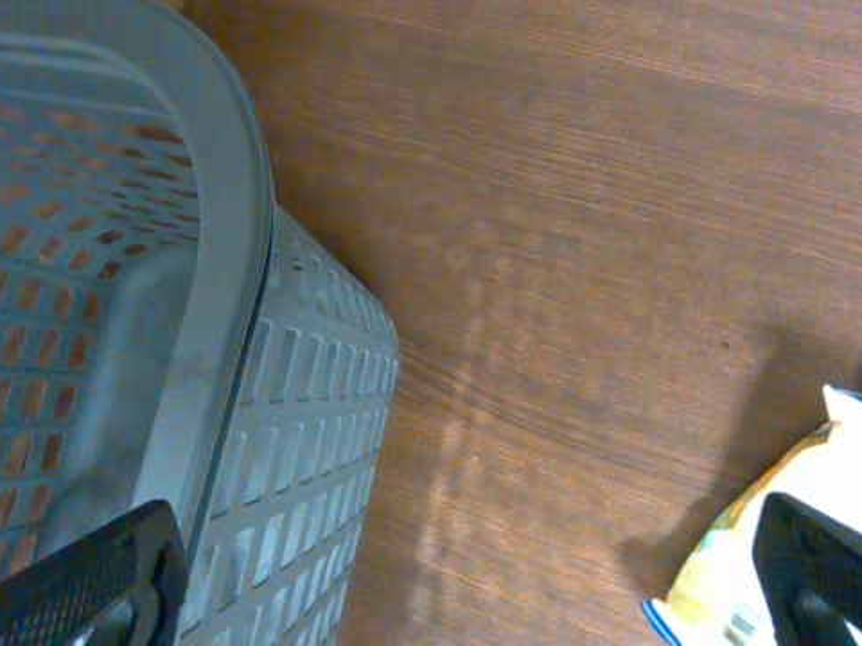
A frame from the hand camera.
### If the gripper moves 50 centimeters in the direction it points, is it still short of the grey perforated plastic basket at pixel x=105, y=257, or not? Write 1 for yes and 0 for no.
0

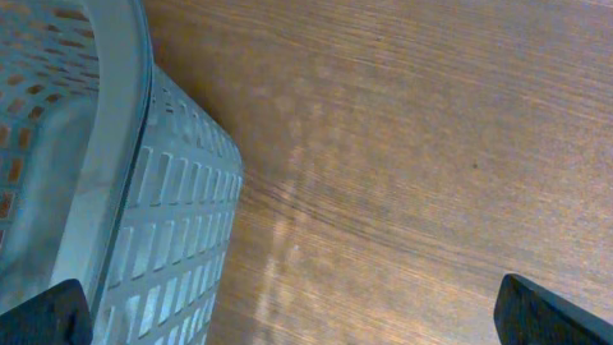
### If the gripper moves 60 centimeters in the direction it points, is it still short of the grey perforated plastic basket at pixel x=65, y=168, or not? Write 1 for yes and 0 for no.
0

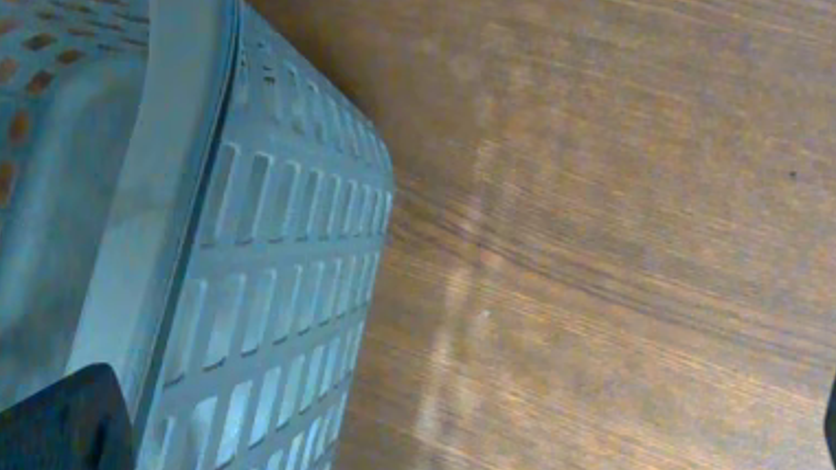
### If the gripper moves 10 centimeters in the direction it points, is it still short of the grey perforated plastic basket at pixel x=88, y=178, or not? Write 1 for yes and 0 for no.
1

